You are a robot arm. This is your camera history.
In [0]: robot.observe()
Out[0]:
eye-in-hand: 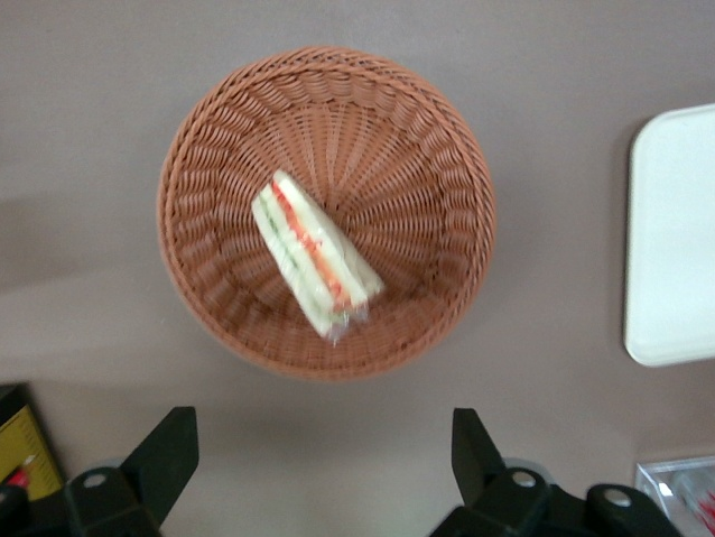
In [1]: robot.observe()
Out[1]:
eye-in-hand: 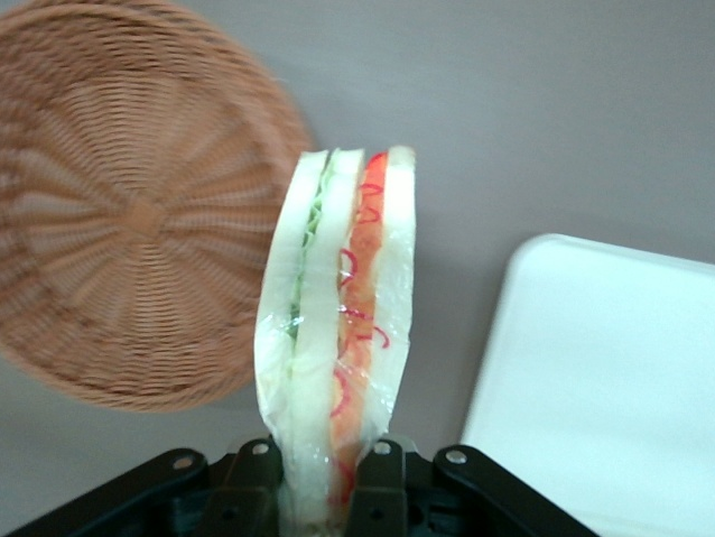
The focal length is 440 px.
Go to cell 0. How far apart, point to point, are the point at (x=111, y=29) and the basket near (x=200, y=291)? The Euclidean distance from the point at (x=111, y=29) to the basket near (x=200, y=291) measures 23.8 cm.
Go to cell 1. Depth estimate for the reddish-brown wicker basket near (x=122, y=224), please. The range from the camera to the reddish-brown wicker basket near (x=122, y=224) is 34.7 cm.
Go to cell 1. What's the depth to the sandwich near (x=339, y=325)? The camera sees the sandwich near (x=339, y=325) at a depth of 12.0 cm.
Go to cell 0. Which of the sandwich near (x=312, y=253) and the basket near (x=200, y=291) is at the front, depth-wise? Looking at the sandwich near (x=312, y=253) and the basket near (x=200, y=291), what sits nearer the lens is the sandwich.
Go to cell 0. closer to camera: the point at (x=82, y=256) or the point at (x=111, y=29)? Looking at the point at (x=82, y=256) and the point at (x=111, y=29), the camera sits closer to the point at (x=111, y=29).
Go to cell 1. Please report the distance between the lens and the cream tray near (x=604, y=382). The cream tray near (x=604, y=382) has a depth from the camera of 36.8 cm.
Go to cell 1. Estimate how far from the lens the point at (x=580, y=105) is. From where the picture was taken, the point at (x=580, y=105) is about 32.6 cm away.
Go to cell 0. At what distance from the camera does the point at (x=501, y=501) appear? The scene depth at the point at (x=501, y=501) is 9.5 cm.
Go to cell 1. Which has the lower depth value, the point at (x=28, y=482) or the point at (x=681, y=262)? Of the two, the point at (x=28, y=482) and the point at (x=681, y=262), the one nearest the camera is the point at (x=681, y=262).
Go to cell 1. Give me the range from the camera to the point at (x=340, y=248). The depth of the point at (x=340, y=248) is 13.0 cm.
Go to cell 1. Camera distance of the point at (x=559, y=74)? The point at (x=559, y=74) lies at roughly 32.3 cm from the camera.
